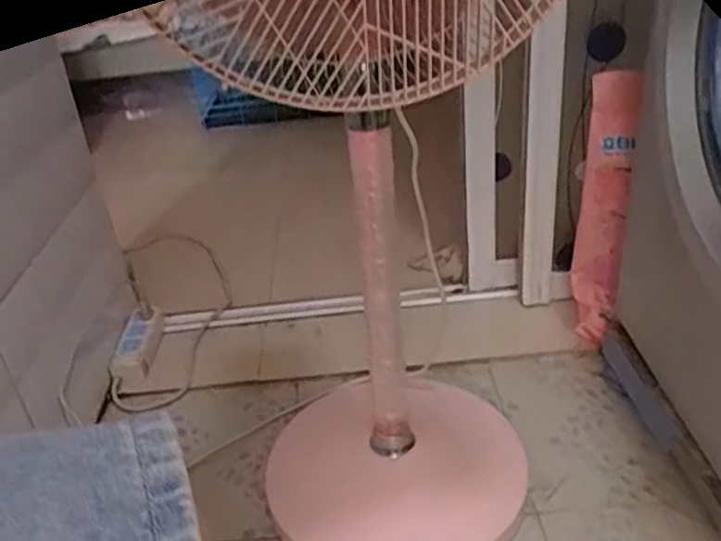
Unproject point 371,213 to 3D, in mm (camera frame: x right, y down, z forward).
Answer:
(11, -57, 705)

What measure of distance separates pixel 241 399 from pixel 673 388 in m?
0.601

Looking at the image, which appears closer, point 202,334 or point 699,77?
point 699,77

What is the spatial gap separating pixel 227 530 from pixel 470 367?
17.52 inches

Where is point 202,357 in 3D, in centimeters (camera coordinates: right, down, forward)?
(-25.9, 14.2, 114.4)

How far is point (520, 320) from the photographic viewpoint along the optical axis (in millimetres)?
1231

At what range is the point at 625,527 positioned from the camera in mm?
823

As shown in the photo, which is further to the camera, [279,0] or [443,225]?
[443,225]

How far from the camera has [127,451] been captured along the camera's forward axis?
0.262m

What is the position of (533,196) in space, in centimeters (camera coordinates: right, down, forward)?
(28.5, -12.1, 115.1)

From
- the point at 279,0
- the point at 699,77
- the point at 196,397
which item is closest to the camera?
the point at 279,0

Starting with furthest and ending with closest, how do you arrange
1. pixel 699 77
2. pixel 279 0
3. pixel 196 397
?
pixel 196 397
pixel 699 77
pixel 279 0

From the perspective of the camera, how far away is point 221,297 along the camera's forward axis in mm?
1720

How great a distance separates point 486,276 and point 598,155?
360 mm

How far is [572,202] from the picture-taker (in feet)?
3.777

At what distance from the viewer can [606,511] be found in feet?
2.762

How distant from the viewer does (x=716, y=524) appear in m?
0.785

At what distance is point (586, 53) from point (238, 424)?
75.2 centimetres

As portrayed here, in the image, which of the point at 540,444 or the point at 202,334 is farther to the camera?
the point at 202,334

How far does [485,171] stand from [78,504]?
3.372ft

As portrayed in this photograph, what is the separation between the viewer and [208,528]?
2.878ft

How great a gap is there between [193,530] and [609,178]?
0.860m

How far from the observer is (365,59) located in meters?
0.495
